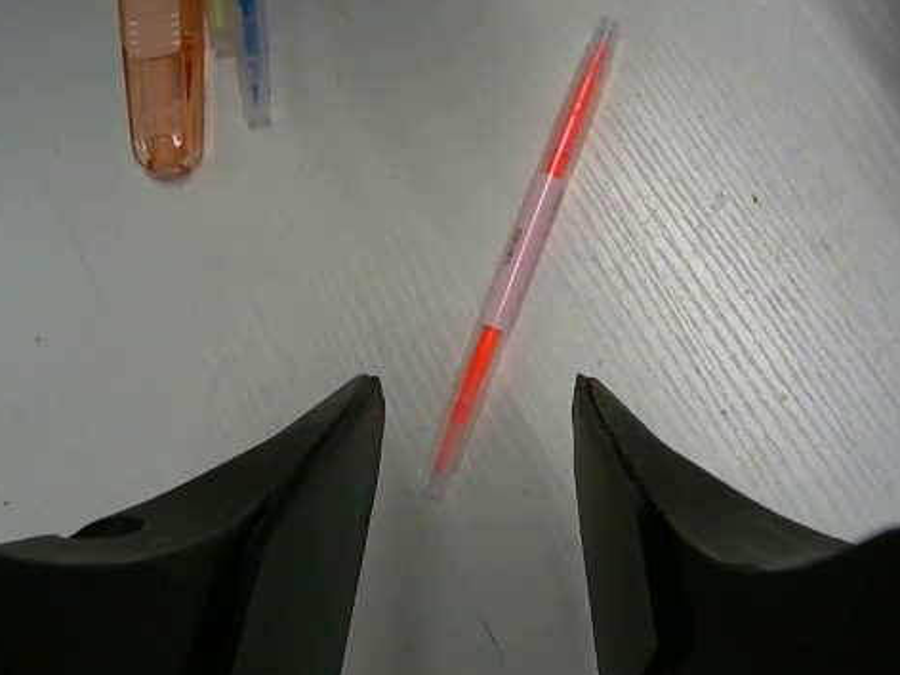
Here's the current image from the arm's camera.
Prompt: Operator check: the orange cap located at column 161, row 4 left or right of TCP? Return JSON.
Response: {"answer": "left"}

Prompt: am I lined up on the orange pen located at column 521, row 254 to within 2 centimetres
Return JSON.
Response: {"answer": false}

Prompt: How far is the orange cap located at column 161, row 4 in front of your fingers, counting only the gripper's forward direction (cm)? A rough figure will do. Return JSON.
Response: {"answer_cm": 15}

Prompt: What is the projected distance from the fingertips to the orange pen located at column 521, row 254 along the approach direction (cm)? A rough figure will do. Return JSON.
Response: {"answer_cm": 7}

